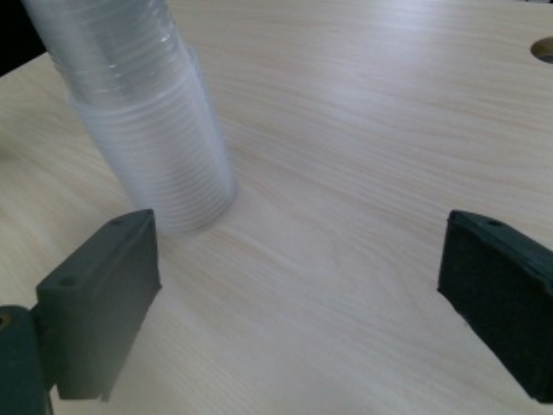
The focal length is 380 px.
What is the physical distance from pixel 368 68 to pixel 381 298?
0.228m

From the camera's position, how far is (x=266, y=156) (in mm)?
283

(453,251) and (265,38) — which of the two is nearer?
(453,251)

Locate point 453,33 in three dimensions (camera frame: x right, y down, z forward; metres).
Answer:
(0.168, -0.165, 0.359)

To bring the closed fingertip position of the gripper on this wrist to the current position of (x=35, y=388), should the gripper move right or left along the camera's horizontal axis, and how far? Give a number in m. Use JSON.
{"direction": "left", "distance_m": 0.037}

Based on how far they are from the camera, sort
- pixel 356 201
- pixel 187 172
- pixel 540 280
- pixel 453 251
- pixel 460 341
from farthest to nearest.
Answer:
1. pixel 356 201
2. pixel 187 172
3. pixel 460 341
4. pixel 453 251
5. pixel 540 280

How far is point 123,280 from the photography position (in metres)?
0.077

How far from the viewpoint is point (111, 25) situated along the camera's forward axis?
156 millimetres

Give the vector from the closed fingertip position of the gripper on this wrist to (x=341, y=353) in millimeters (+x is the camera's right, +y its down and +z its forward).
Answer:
(26, 64, 68)

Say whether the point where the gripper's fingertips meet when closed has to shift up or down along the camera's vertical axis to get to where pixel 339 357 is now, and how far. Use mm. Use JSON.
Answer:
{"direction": "down", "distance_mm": 65}

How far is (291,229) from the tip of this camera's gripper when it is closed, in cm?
12.2

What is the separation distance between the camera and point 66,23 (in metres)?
0.153

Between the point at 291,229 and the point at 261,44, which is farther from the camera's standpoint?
the point at 261,44

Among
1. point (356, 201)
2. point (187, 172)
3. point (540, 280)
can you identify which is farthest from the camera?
point (356, 201)

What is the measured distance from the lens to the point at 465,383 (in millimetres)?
165

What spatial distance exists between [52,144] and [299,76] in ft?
0.781

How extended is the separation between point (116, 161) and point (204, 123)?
0.172 feet

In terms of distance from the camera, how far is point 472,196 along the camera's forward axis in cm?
23.1

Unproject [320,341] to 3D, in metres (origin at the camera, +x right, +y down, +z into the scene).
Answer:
(0.022, 0.066, 0.186)

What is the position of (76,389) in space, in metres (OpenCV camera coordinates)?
(-0.037, 0.034, 0.068)

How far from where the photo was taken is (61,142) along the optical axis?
0.341 m

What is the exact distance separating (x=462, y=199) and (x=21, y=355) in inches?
9.17

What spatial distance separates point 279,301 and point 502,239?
0.453ft

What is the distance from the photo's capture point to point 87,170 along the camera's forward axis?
1.008 feet

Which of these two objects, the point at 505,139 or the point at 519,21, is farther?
the point at 519,21

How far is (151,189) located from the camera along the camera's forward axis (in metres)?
0.213

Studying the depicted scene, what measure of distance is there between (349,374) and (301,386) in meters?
0.023
